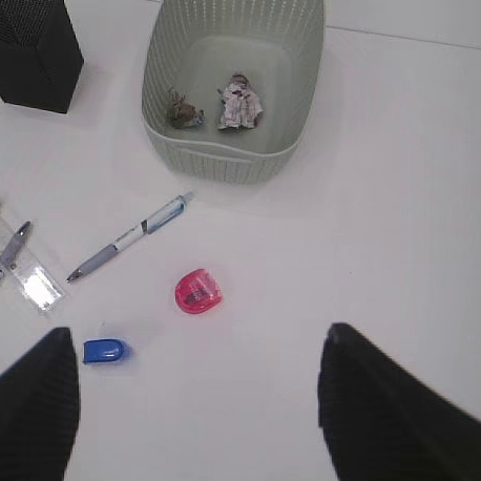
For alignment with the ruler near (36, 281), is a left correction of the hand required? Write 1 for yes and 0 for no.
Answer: 1
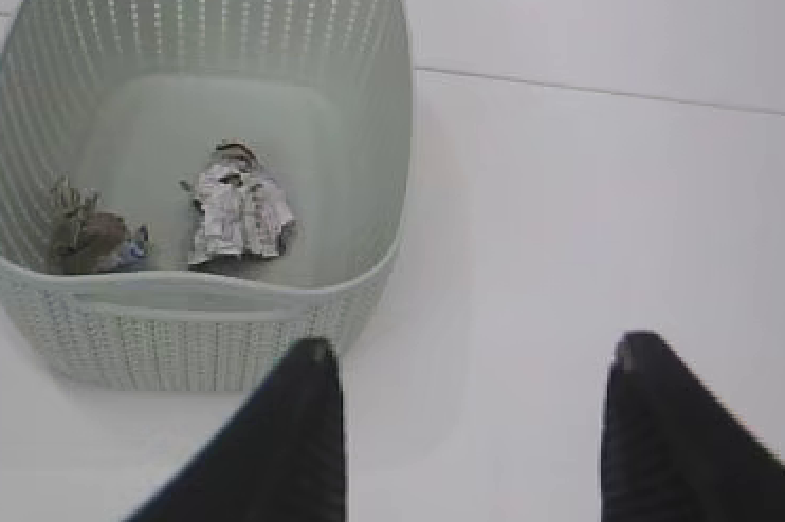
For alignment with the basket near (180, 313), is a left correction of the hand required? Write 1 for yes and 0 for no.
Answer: 1
